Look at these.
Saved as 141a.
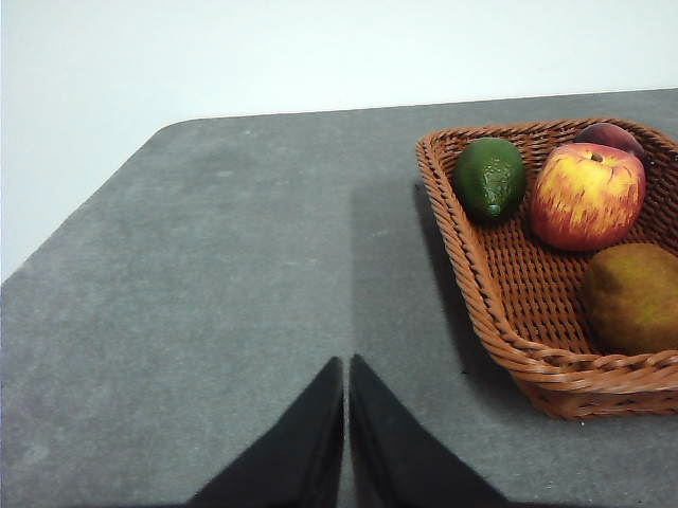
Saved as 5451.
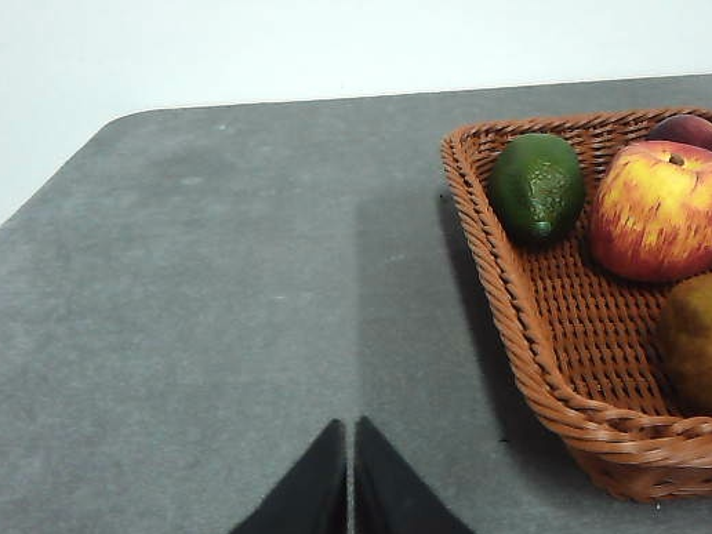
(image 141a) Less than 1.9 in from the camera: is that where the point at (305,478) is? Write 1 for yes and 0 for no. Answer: 0
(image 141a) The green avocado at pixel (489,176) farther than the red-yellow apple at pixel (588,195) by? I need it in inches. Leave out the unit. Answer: 2.1
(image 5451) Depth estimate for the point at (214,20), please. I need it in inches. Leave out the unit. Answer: 25.9
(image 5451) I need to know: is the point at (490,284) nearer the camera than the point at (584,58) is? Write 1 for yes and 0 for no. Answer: 1
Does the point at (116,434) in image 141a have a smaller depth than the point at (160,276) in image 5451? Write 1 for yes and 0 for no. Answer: 1
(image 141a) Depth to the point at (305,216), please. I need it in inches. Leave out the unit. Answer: 17.2
